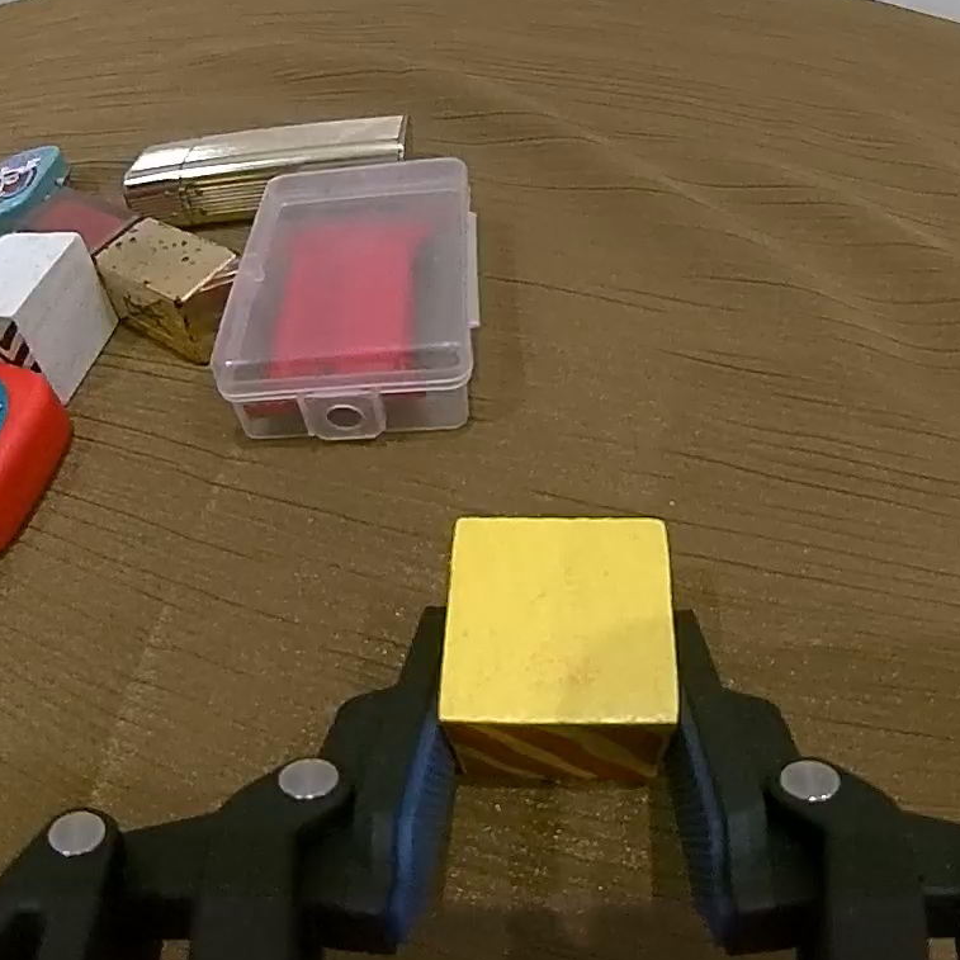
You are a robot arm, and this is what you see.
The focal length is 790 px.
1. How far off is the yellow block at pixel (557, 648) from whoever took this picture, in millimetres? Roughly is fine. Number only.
94
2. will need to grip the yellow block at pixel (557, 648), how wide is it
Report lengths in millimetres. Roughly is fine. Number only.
29
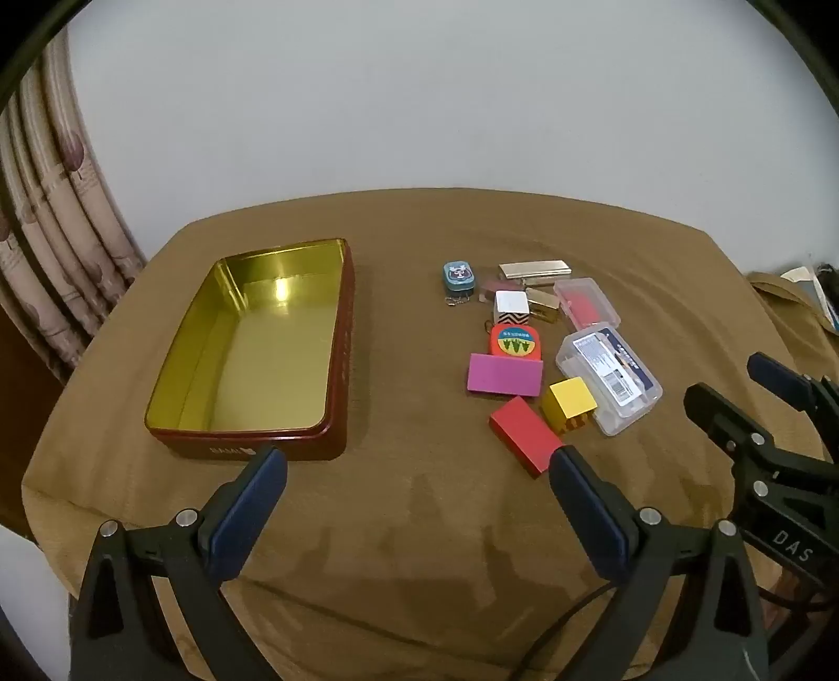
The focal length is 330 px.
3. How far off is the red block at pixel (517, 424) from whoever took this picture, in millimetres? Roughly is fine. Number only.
212
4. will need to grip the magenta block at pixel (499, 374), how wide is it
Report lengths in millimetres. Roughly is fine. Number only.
28
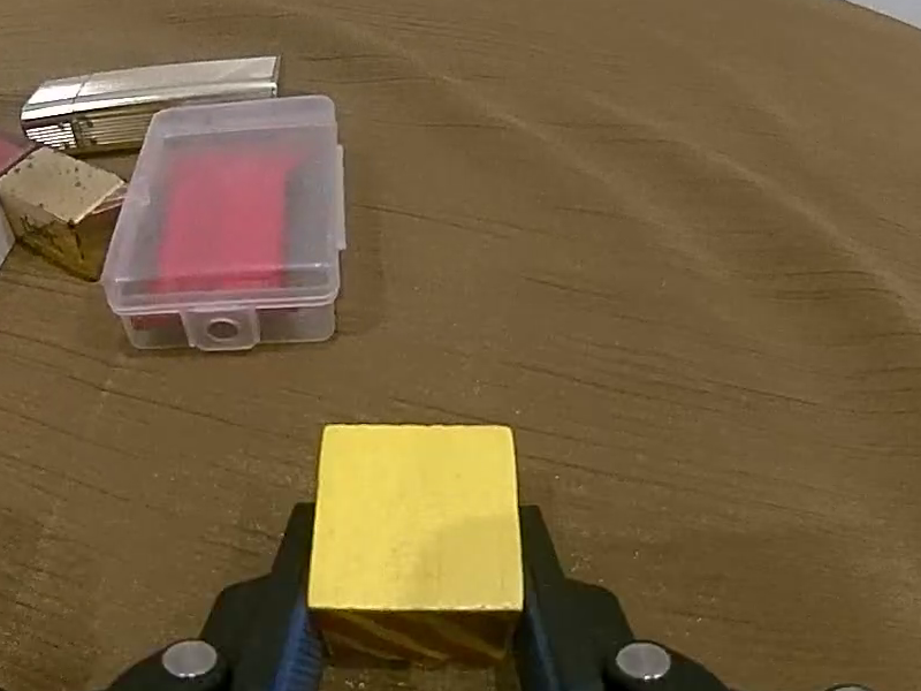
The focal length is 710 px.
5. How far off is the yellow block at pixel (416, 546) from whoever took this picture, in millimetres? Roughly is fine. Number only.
94
